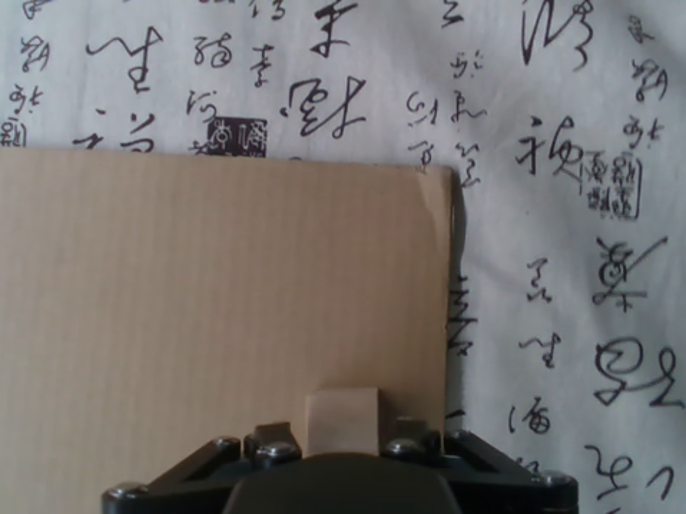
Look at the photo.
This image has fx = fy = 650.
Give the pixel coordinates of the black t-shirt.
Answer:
I'd need a view that shows the black t-shirt, and this one doesn't.
Locate the block and estimate the distance from the camera (mm).
Answer:
(x=341, y=420), 269 millimeters
Which is further off, the spot at pixel (x=395, y=93) or the spot at pixel (x=371, y=404)?
Answer:
The spot at pixel (x=395, y=93) is deeper.
How far off is the spot at pixel (x=665, y=73) from the spot at pixel (x=291, y=118)? A rough figure will do.
Answer:
176 millimeters or so.
Where in the image do you see a brown cardboard sheet, and how far from the camera (in mm)?
Answer:
(x=176, y=287), 309 millimeters
